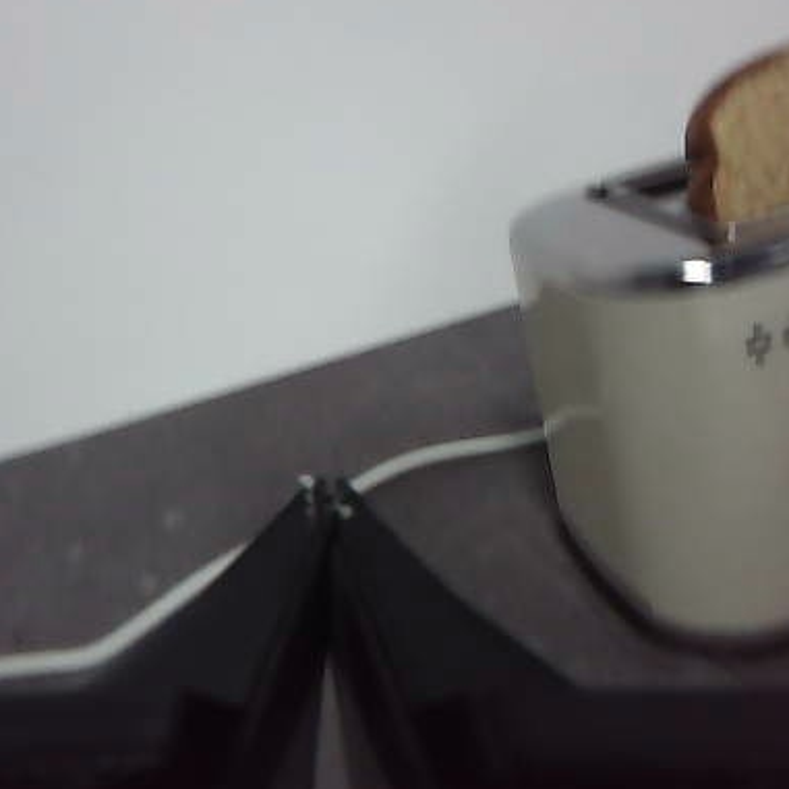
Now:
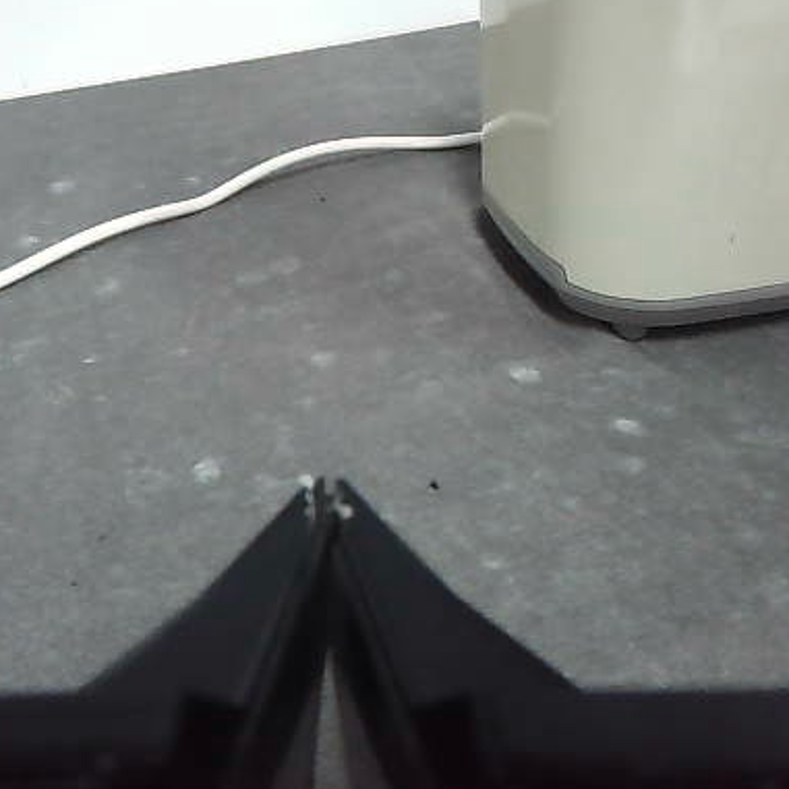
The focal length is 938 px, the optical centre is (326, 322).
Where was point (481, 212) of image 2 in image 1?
[561, 527]
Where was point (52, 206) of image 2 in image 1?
[166, 543]
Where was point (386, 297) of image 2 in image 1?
hidden
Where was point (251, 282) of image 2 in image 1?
hidden
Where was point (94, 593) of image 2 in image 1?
out of view
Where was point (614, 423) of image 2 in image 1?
hidden
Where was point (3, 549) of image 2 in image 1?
out of view
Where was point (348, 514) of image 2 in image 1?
on the gripper
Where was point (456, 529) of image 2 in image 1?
out of view
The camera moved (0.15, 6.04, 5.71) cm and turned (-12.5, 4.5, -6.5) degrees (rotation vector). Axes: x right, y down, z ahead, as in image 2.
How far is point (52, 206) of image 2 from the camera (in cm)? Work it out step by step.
Same point in image 1: (166, 543)
Lens distortion: small
With the camera's turn undone = (166, 543) rotated by (12.5, -4.5, 6.5) degrees = (81, 313)
Parallax in y = 313 - 206 = 107 px
Pixels from centre = 313 - 322 = -9 px
Depth = (focal length × move down - pixels from centre × move ahead) / parallax = (938 × 6.04 - (-9) × 5.71) / 107 = (5665.52 - (-51.39)) / 107 = 5716.91 / 107 = 53.4 cm
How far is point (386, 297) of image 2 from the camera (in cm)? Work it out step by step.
Same point in image 1: hidden, so can't triangulate
Depth ≈ 41.3 cm
